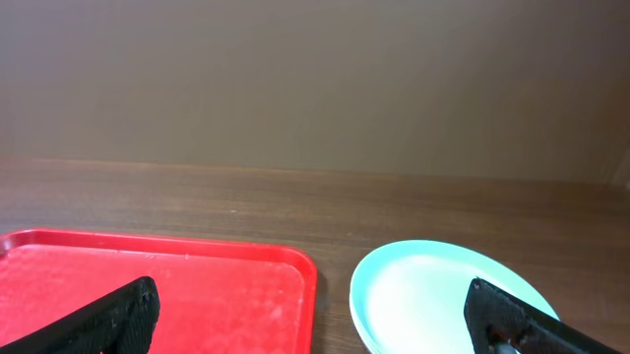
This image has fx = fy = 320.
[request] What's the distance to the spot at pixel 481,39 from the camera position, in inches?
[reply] Roughly 20.3 inches.
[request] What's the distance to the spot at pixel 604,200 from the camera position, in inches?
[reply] Roughly 21.7 inches.
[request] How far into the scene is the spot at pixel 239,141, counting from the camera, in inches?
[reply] Roughly 24.6 inches.
